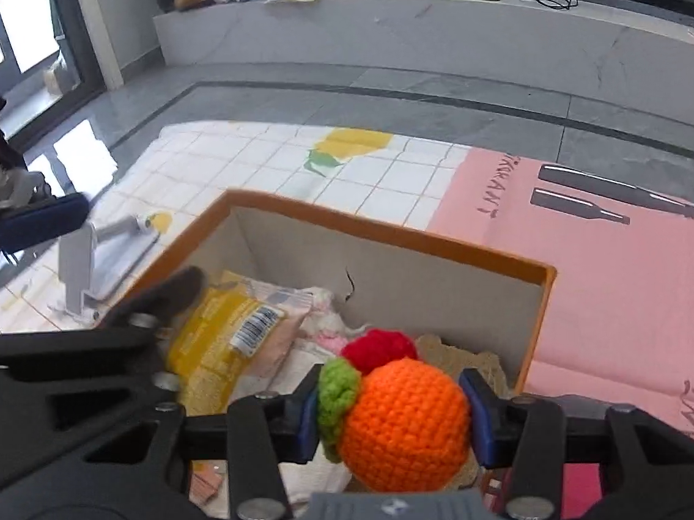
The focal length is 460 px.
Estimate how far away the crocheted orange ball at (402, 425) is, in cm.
11.1
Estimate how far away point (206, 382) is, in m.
0.226
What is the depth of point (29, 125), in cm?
169.1
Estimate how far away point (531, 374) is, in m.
0.303
